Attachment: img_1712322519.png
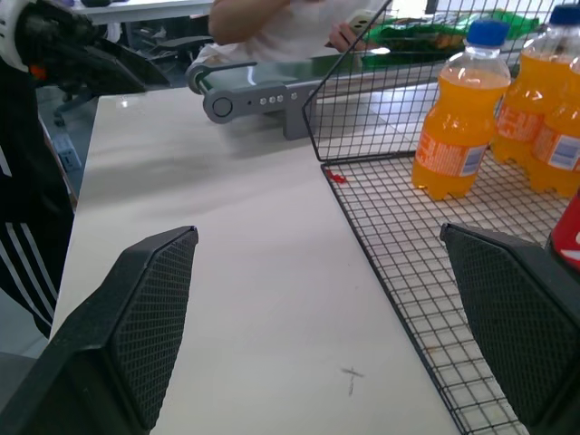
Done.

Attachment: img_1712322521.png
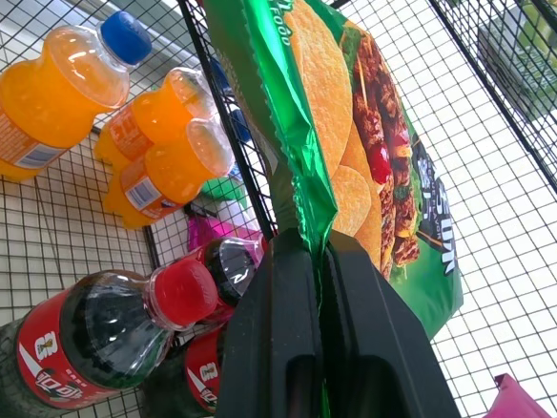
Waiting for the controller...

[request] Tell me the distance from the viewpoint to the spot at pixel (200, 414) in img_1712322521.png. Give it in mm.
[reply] 284
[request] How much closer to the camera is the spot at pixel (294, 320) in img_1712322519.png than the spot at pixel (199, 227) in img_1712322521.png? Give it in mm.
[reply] 212
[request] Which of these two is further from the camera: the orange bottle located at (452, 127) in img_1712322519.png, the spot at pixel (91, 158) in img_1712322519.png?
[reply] spot at pixel (91, 158) in img_1712322519.png
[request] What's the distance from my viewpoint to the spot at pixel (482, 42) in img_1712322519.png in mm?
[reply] 277
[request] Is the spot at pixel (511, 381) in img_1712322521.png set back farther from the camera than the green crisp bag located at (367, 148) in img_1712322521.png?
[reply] yep
